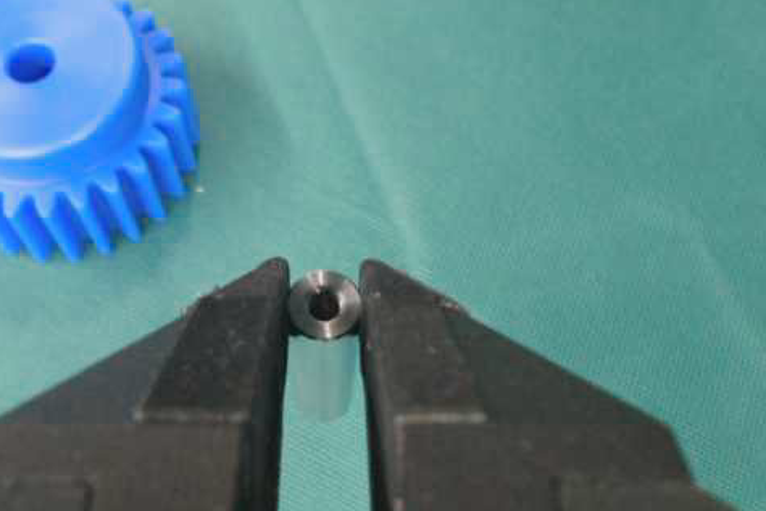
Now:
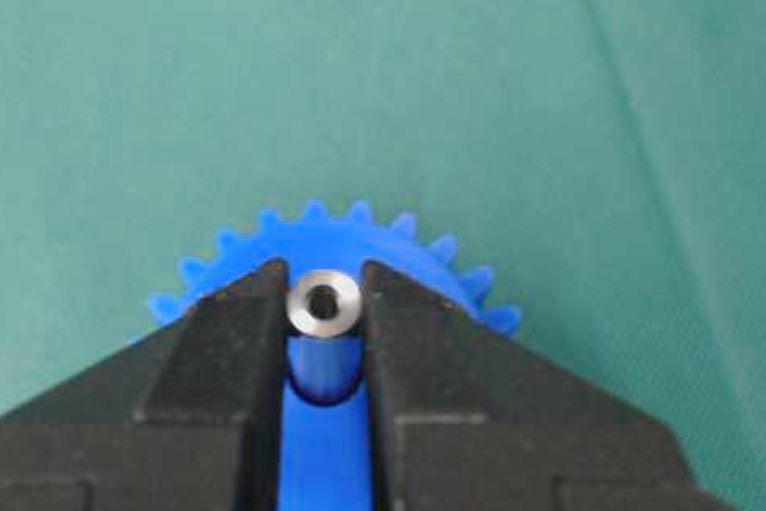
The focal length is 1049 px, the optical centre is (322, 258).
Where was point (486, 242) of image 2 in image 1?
[171, 23]
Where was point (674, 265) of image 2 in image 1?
[299, 19]
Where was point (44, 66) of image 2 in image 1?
out of view
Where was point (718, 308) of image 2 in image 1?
[329, 41]
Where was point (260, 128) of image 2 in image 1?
out of view
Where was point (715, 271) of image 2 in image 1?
[327, 19]
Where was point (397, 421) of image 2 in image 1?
on the gripper
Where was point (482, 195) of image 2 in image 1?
out of view
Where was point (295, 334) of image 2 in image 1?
moved
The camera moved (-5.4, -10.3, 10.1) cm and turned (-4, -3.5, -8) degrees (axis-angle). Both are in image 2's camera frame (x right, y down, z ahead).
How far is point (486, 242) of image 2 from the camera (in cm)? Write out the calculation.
Same point in image 1: (171, 23)
Lens distortion: small
Without the rotation = (171, 23) rotated by (4, 3.5, 8) degrees = (273, -68)
Parallax in y = -68 − 242 = -310 px
Pixels from centre = -68 − 258 = -326 px
Depth = (focal length × move down − pixels from centre × move ahead) / parallax = (1049 × (-10.3) − (-326) × 10.1) / (-310) = (-10804.7 − (-3292.6)) / (-310) = -7512.1 / (-310) = 24.2 cm
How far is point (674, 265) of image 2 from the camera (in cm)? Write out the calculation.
Same point in image 1: (299, 19)
Lens distortion: small
Without the rotation = (299, 19) rotated by (4, 3.5, 8) degrees = (402, -56)
Parallax in y = -56 − 265 = -321 px
Pixels from centre = -56 − 258 = -314 px
Depth = (focal length × move down − pixels from centre × move ahead) / parallax = (1049 × (-10.3) − (-314) × 10.1) / (-321) = (-10804.7 − (-3171.4)) / (-321) = -7633.3 / (-321) = 23.8 cm
